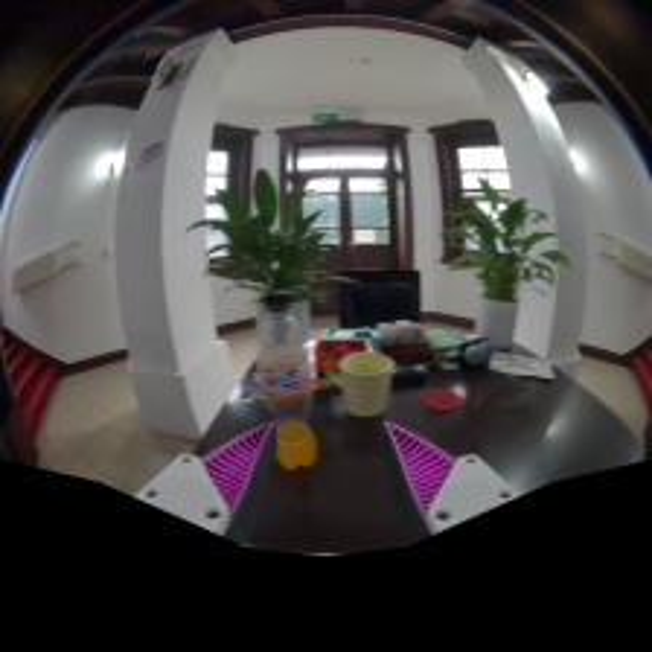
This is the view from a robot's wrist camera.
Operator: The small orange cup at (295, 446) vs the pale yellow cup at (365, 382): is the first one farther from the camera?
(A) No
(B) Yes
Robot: (A)
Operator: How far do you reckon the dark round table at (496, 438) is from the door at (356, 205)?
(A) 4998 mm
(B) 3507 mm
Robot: (B)
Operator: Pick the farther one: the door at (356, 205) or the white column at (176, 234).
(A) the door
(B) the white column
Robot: (A)
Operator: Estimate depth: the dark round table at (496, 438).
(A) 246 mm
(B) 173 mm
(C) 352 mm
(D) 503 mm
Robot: (C)
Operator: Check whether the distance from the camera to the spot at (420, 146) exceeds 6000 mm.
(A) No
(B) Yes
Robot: (A)
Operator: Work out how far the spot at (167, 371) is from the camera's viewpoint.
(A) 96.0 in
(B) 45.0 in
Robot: (B)
